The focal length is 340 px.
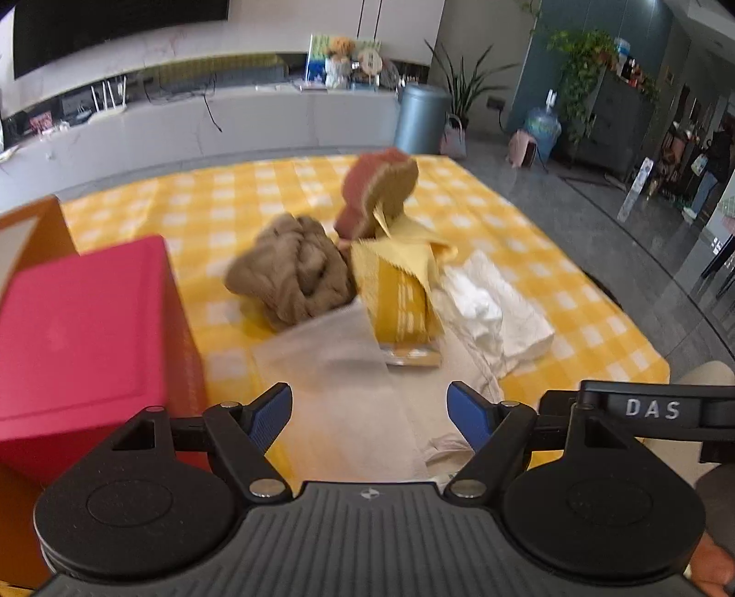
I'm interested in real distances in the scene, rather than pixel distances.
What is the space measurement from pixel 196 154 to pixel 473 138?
1.713 metres

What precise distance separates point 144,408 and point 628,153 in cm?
349.9

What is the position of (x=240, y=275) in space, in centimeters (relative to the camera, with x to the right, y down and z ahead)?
(-9.6, -2.3, 24.0)

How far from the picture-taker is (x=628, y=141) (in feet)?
6.860

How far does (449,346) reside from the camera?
9.78 inches

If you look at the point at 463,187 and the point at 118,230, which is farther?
the point at 463,187

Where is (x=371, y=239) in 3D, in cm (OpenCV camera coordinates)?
(0.2, -6.0, 30.4)

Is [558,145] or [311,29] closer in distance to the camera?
[311,29]

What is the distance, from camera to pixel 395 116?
1.518 m

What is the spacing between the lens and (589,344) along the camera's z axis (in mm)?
304

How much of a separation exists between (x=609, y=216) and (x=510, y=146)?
75.0 cm

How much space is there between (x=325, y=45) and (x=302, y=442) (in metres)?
1.758

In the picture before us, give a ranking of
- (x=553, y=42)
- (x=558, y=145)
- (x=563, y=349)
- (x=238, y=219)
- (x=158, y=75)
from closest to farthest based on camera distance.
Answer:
1. (x=563, y=349)
2. (x=238, y=219)
3. (x=158, y=75)
4. (x=553, y=42)
5. (x=558, y=145)

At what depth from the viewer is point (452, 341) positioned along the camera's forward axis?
0.816 feet

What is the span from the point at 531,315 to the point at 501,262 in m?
0.121

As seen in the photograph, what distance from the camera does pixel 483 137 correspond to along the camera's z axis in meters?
2.045

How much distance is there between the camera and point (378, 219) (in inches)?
10.96

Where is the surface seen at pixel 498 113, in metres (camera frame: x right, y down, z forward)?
(0.875, -1.320, 1.957)

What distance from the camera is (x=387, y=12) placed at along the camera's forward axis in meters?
1.262

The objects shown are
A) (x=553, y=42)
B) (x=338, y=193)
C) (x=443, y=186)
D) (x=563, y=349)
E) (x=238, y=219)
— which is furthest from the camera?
(x=553, y=42)

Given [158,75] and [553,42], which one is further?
[553,42]

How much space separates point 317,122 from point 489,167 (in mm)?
942

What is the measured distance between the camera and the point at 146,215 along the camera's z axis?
1.090ft
